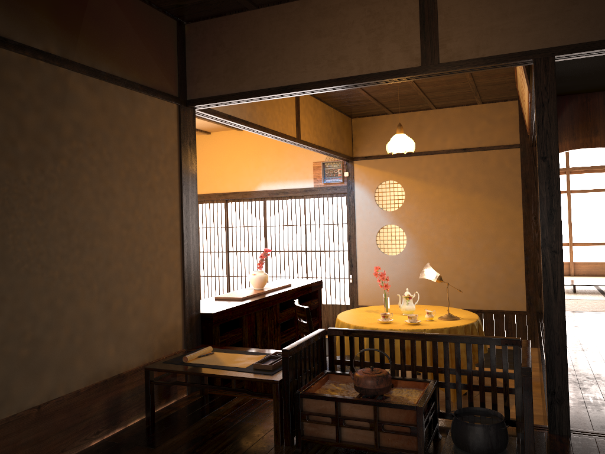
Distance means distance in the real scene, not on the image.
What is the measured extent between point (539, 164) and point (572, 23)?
75 centimetres

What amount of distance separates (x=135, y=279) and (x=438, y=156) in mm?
4735

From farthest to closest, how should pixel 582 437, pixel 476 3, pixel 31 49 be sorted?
pixel 476 3
pixel 582 437
pixel 31 49

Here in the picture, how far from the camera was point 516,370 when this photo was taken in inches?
110

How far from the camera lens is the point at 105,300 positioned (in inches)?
116

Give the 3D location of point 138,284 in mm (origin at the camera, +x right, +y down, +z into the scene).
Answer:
(-1004, 445, 3206)

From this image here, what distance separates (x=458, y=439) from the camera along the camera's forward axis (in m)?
2.50

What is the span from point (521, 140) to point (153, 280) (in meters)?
4.96

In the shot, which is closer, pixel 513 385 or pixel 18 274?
pixel 18 274

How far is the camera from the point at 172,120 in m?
3.57

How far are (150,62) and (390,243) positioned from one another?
6750 mm

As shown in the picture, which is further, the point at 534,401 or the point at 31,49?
the point at 534,401

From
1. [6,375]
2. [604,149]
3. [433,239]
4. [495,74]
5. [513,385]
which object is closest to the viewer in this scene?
[6,375]

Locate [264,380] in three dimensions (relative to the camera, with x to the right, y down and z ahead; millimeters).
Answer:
(-201, 889, 2764)

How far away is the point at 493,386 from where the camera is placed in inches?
113

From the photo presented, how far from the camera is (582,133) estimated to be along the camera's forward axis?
20.3 ft

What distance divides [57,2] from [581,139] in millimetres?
5739

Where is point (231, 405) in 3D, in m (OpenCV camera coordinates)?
(-0.45, 1.24, 3.35)

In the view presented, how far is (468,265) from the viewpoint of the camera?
667cm

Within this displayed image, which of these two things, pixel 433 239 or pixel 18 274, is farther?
pixel 433 239

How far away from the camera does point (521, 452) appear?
2562 mm

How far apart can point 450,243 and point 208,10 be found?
4.47 meters

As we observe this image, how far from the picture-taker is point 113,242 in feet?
9.93
